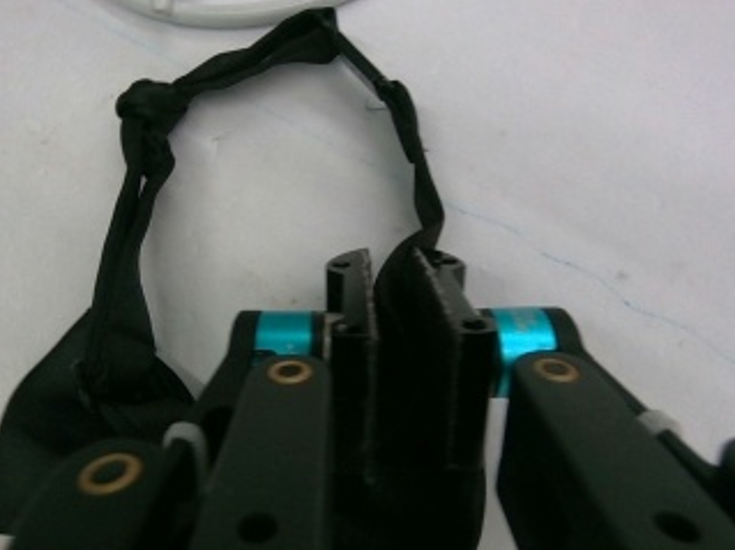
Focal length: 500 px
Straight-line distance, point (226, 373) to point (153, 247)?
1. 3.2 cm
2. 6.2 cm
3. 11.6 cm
2

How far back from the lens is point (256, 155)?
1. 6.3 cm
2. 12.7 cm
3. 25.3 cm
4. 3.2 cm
2

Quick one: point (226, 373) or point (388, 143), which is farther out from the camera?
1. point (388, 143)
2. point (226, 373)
1

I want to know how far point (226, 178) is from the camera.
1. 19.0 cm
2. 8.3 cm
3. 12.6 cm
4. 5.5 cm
3

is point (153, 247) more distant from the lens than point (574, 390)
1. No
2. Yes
2

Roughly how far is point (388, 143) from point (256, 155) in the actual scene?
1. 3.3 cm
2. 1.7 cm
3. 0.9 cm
1

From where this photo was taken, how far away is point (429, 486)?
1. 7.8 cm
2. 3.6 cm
1

